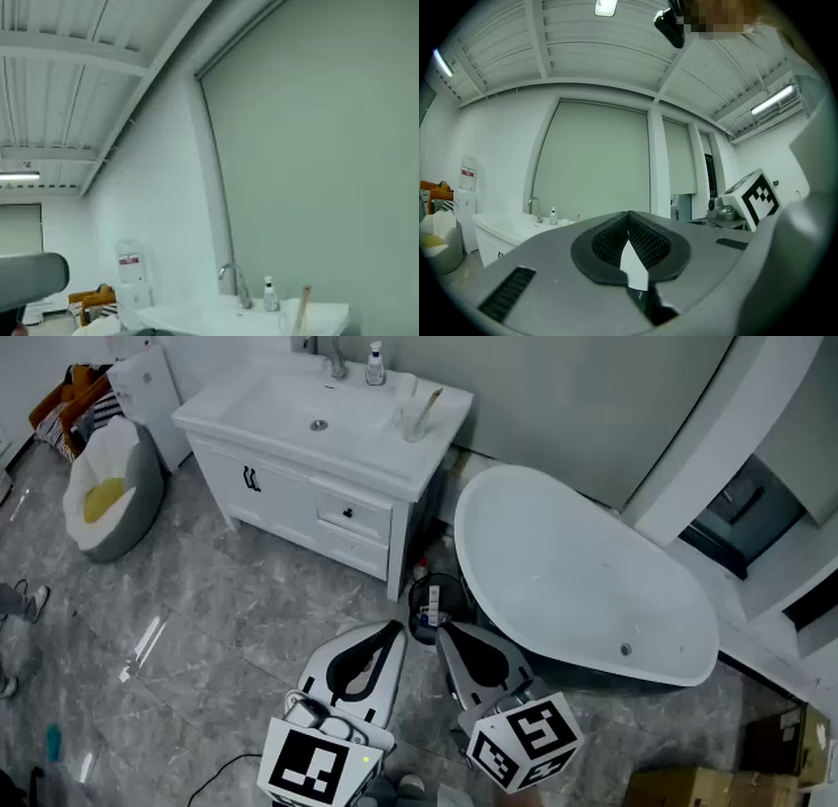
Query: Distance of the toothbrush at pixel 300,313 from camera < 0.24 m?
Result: No
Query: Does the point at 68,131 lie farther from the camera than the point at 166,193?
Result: Yes
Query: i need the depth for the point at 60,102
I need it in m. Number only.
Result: 2.03
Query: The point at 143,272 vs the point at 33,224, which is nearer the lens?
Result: point at 143,272
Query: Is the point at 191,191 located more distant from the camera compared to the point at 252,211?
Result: Yes
